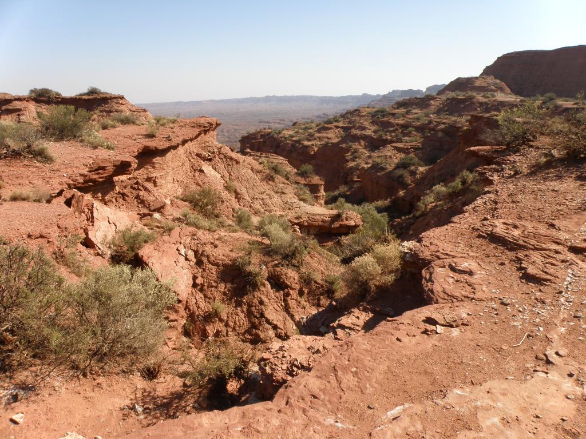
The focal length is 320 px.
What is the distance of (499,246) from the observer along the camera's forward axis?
611 cm

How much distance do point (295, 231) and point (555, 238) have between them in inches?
338

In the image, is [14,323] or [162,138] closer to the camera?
[14,323]

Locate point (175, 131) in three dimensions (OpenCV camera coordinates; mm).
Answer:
(-4313, -3222, 11906)

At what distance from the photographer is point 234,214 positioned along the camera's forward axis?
12.3 meters

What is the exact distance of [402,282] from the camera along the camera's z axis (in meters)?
6.43

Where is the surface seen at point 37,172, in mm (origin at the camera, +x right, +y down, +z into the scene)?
(-5995, -1108, 7617)

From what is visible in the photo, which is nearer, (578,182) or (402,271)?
(402,271)

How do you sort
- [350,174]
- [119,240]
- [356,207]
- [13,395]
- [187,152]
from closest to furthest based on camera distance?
[13,395]
[119,240]
[187,152]
[356,207]
[350,174]

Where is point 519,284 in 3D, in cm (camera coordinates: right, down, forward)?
(352, 101, 504)

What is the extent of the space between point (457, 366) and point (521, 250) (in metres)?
3.24

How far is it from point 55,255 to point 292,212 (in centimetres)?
933

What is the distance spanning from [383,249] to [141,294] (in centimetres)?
487

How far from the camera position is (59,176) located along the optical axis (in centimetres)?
772

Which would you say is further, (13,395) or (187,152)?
(187,152)

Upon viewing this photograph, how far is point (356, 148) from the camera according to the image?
3300cm

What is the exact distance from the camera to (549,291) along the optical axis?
478 cm

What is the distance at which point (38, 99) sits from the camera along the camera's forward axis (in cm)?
1502

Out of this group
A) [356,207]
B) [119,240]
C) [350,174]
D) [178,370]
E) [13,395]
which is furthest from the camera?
[350,174]

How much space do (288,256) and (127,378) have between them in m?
4.84

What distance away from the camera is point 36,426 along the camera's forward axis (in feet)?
11.7

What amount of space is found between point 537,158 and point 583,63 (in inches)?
1950

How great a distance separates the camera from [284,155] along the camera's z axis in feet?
120
